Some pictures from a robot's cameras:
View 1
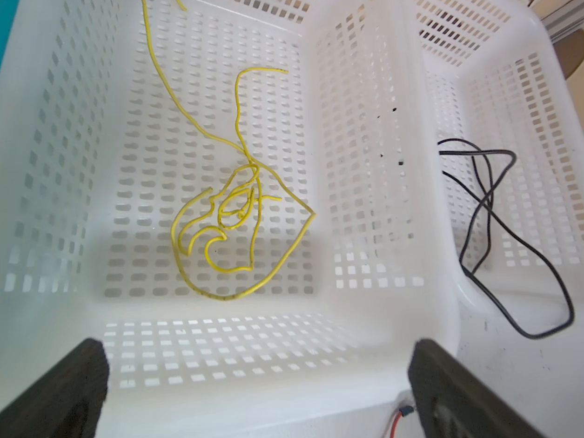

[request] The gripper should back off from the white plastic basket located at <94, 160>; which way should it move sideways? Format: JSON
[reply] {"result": "right"}
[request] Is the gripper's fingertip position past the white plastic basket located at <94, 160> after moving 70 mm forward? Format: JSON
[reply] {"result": false}
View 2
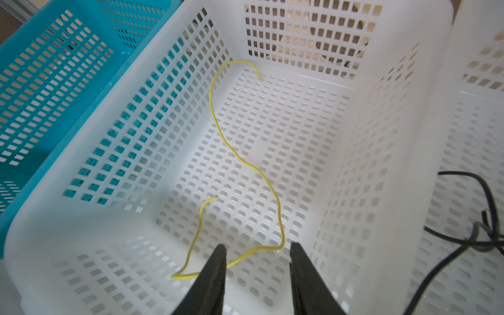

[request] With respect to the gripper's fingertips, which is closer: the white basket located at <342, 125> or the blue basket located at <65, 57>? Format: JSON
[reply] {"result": "white basket"}
